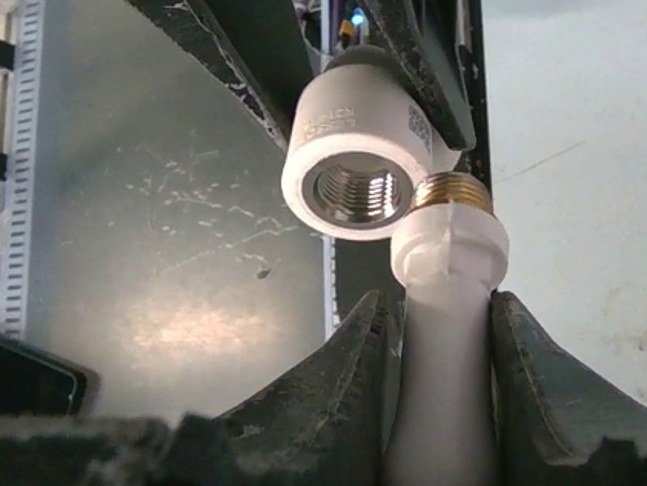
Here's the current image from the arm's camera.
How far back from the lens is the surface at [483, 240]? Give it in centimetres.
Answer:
Looks like 13.9 cm.
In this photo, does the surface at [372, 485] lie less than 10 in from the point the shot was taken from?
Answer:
yes
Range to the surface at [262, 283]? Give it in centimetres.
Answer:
58.2 cm, roughly.
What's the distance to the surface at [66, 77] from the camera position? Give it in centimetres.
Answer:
Estimated at 73.3 cm.
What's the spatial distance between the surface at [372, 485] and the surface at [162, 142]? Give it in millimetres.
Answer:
My estimate is 588 mm.
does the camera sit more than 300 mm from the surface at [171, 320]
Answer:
yes
